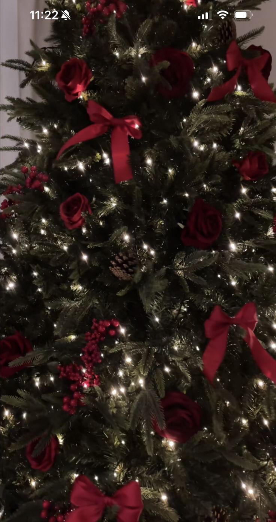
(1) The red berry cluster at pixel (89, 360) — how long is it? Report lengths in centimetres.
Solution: 22.7 centimeters.
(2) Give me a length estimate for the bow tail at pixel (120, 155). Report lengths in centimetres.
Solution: 11.8 centimeters.
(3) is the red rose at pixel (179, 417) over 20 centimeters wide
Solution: Nope.
